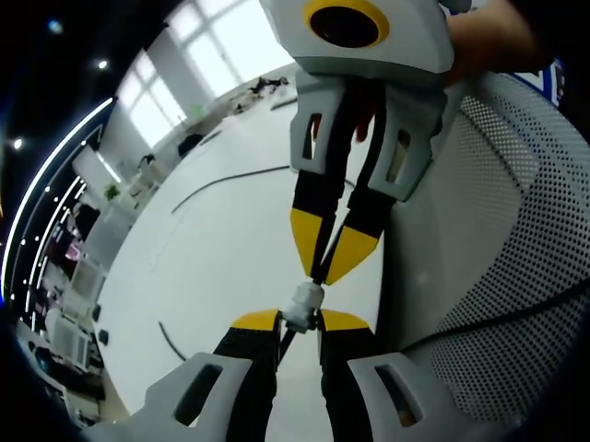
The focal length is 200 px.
How much extra depth does pixel [450, 229] have over pixel [410, 89]? Answer in mm. Format: JSON
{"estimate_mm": 154}
Measure the straight-line distance from pixel [450, 229] to pixel [418, 124]. Answer in mm. Format: JSON
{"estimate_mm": 228}
nearer the camera? pixel [326, 80] or pixel [152, 145]
Format: JSON
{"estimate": "pixel [326, 80]"}
Can you tell how far pixel [418, 124] is from the camera? Answer in mm. Format: JSON
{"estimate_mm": 70}
Depth-wise, how much farther is pixel [207, 98] than pixel [408, 312]? Answer in mm. Format: JSON
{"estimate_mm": 1881}
If you stretched a string from pixel [207, 98] straight to pixel [326, 80], how long would it be? Answer in mm. Format: JSON
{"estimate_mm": 2845}
